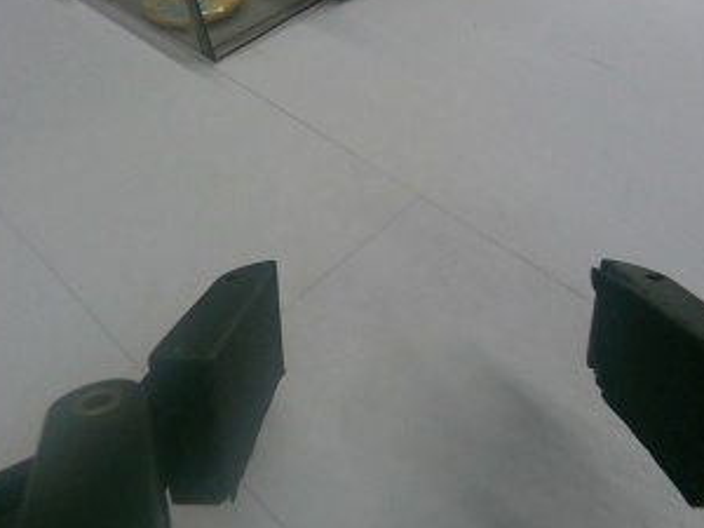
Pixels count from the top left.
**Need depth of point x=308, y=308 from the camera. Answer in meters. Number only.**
0.139

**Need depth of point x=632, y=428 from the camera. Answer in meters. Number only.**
0.082

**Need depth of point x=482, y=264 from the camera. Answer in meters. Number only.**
0.145

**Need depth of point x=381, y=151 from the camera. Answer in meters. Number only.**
0.175

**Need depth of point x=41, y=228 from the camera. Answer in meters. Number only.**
0.161

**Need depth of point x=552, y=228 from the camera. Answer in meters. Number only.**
0.152

